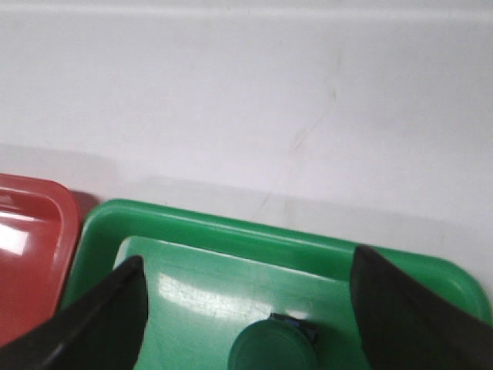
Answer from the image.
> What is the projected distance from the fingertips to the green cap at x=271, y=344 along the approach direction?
about 2.6 centimeters
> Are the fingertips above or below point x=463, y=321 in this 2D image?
above
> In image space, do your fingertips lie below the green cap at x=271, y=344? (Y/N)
N
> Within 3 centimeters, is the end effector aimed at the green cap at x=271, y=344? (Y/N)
N
